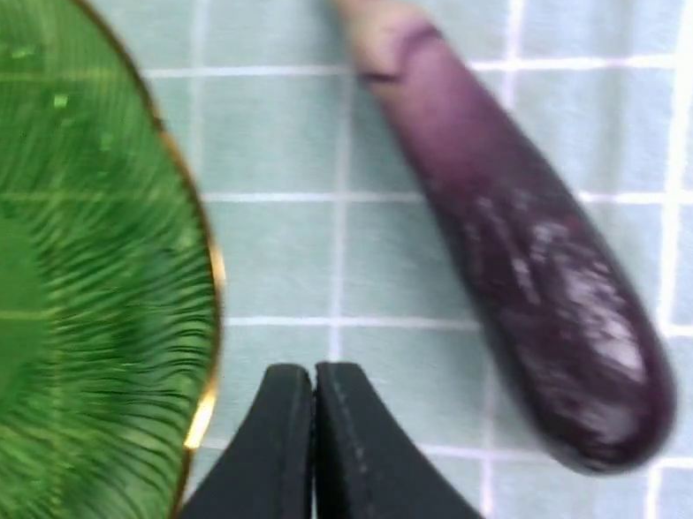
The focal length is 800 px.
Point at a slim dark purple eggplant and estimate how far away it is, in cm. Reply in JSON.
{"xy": [574, 341], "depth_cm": 20.4}
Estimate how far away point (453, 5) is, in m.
0.23
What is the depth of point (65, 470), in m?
0.27
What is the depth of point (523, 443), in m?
0.24
